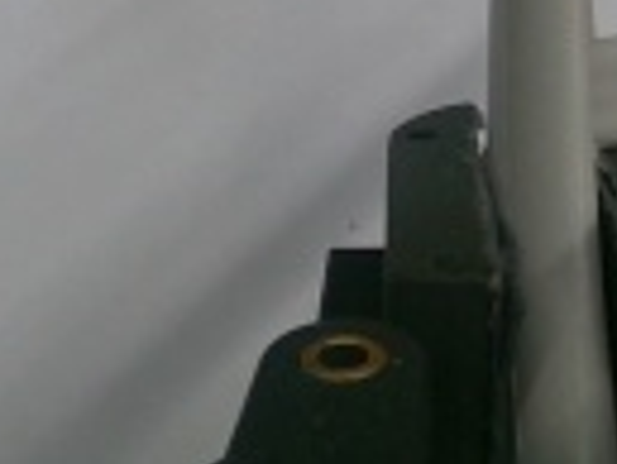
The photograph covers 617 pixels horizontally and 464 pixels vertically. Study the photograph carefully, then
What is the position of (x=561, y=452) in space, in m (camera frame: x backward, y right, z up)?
(-0.079, 0.019, -0.017)

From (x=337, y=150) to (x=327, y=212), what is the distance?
0.53 inches

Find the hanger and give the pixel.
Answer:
(561, 275)

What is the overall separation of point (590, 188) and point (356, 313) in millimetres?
23

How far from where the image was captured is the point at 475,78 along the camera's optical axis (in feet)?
0.684

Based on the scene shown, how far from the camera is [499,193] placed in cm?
9.1

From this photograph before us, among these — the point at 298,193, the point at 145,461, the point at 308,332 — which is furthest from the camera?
the point at 298,193

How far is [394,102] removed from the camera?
8.10 inches

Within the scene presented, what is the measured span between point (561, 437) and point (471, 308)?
1.2 centimetres

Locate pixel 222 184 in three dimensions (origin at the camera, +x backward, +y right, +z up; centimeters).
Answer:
(-19.7, -1.5, 0.9)

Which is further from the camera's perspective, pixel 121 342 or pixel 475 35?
pixel 475 35

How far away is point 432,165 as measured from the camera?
9.8 cm

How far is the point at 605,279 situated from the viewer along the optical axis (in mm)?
87

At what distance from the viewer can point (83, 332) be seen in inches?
7.28

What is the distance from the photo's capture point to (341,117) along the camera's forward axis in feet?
0.669

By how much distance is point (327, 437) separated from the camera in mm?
67

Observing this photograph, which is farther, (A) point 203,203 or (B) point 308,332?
(A) point 203,203

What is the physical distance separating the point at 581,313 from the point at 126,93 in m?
0.138
